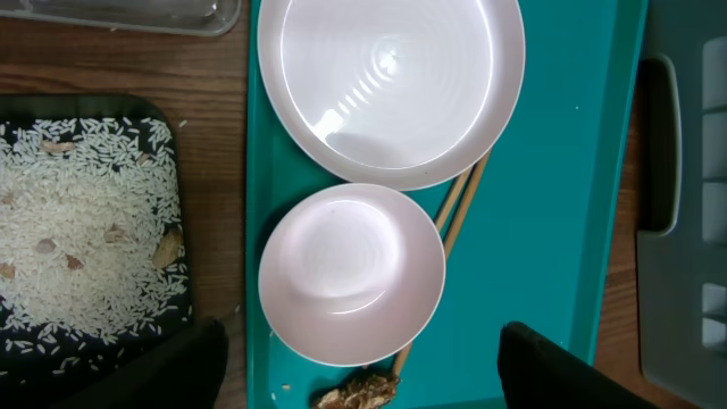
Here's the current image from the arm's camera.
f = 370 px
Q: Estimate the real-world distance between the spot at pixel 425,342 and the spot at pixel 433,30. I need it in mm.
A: 242 mm
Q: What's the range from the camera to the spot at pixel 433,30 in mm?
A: 261 mm
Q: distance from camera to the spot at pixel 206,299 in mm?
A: 260 mm
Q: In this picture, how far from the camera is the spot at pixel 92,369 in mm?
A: 245 mm
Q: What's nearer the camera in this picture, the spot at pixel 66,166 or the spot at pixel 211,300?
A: the spot at pixel 66,166
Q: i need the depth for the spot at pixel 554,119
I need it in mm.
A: 302 mm
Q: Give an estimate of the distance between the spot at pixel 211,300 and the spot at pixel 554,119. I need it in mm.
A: 302 mm
